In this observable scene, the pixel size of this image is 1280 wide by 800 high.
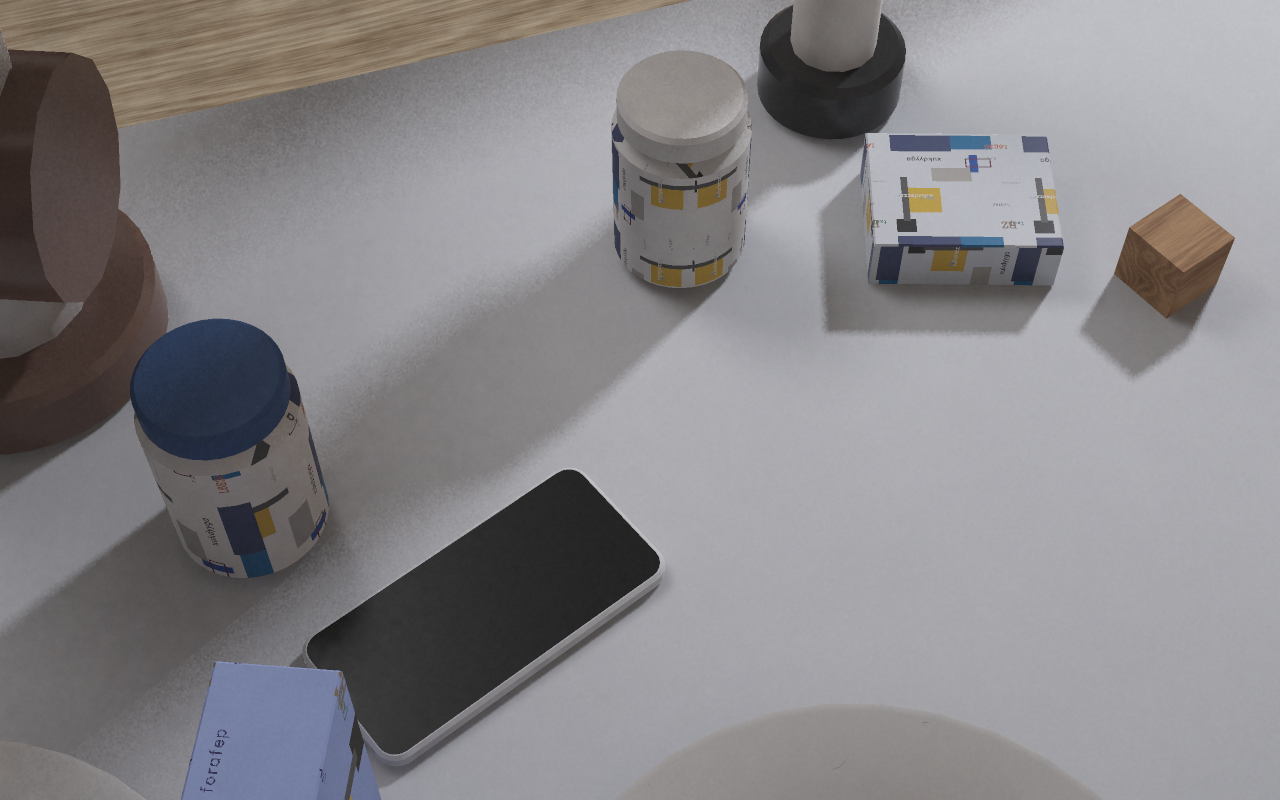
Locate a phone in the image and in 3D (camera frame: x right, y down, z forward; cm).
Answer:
[485,613], at (-6.3, 8.7, 73.7)

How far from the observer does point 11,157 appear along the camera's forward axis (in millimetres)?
686

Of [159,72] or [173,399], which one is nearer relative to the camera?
[173,399]

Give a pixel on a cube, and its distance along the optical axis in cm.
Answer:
[1173, 255], 81.1 cm

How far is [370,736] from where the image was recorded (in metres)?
0.71

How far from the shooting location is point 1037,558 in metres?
0.76

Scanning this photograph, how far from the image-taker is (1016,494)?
2.553ft

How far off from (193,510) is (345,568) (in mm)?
76

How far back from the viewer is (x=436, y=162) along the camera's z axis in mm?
891

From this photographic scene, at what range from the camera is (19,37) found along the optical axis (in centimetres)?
201.9

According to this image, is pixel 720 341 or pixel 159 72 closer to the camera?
pixel 720 341

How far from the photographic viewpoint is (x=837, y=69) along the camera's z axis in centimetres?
87.5

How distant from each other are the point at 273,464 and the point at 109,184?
163 mm

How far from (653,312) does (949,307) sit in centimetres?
13.7

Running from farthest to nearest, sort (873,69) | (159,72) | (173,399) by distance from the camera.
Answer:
(159,72) → (873,69) → (173,399)

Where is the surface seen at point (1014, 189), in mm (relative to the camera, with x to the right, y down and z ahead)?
(174, -98, 841)

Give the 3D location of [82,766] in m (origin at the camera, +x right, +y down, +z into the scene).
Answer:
(-0.211, 0.139, 0.687)

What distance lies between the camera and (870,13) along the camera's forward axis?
2.797 feet

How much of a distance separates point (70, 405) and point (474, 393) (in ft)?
0.57
